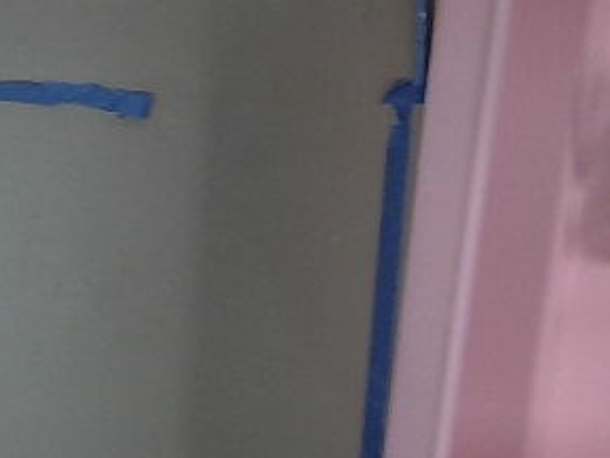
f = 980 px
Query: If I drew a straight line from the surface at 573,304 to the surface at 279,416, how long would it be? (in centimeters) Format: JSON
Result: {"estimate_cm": 13.4}
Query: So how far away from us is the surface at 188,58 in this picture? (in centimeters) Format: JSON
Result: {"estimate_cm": 38.7}
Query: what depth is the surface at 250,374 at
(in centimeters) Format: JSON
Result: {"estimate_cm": 43.1}
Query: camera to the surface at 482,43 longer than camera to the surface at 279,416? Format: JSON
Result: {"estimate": false}
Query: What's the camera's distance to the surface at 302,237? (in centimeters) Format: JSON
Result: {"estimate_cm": 41.5}
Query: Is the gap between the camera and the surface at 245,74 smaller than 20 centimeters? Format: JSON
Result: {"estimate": false}
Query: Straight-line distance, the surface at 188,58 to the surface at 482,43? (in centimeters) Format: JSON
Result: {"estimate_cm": 12.5}
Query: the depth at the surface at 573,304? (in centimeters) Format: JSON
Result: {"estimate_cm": 43.7}
